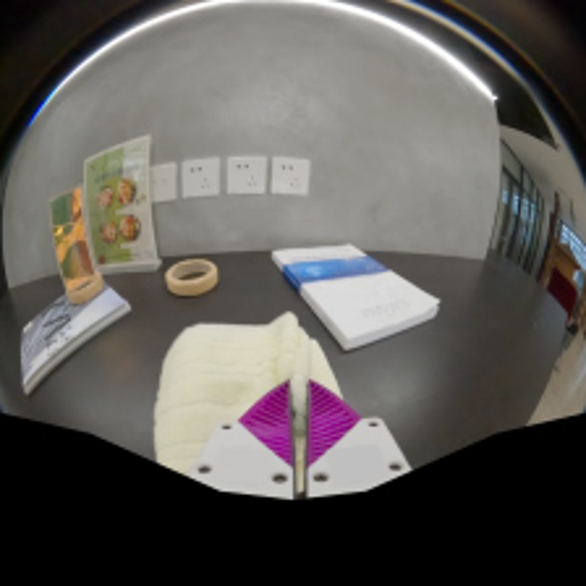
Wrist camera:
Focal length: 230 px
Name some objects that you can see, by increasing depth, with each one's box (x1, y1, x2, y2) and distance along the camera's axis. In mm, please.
1. white paper stack: [272, 246, 439, 351], 332 mm
2. beige tape roll: [165, 259, 220, 296], 389 mm
3. white wall socket: [149, 162, 178, 204], 416 mm
4. white wall socket: [181, 157, 220, 199], 435 mm
5. white wall socket: [228, 157, 267, 194], 454 mm
6. white wall socket: [272, 157, 311, 196], 480 mm

